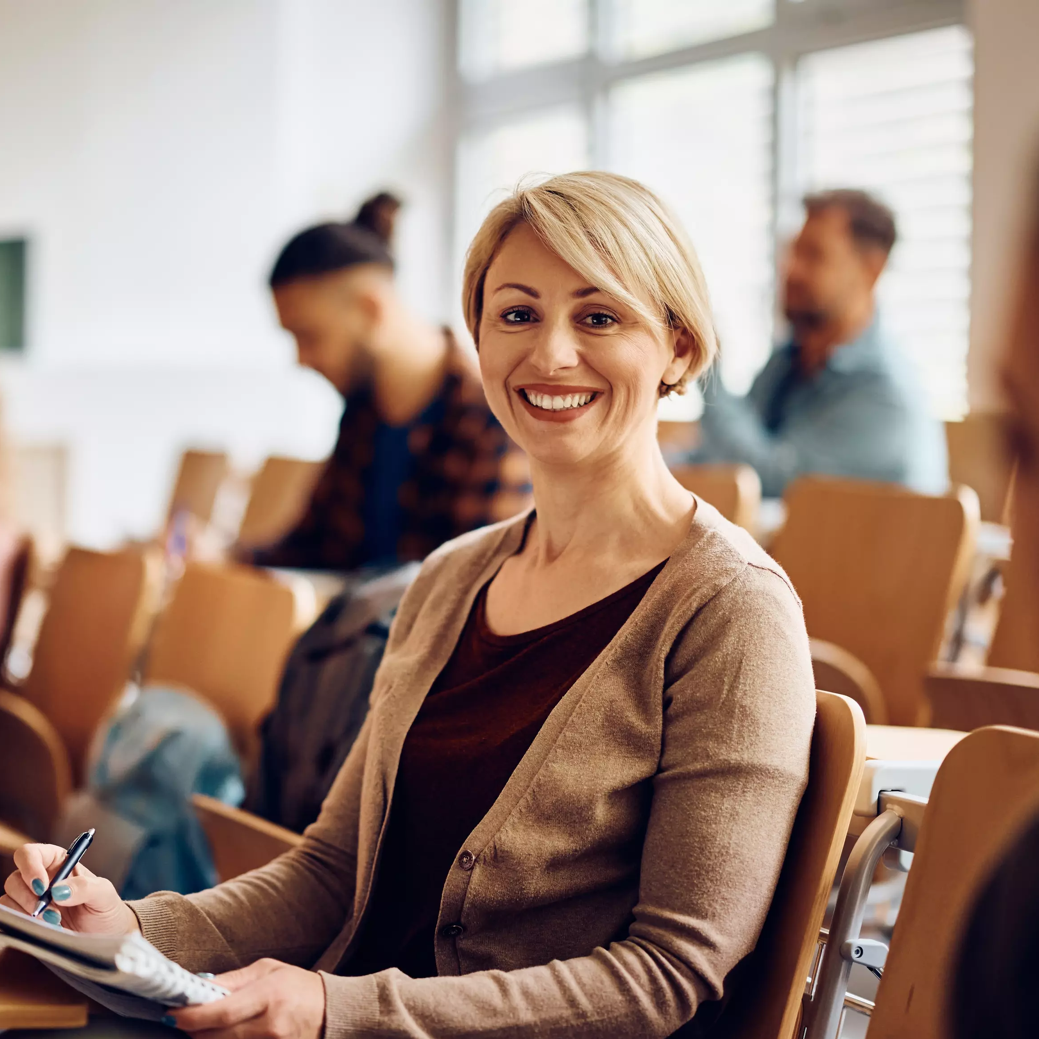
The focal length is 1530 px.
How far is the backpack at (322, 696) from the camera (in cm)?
221.5
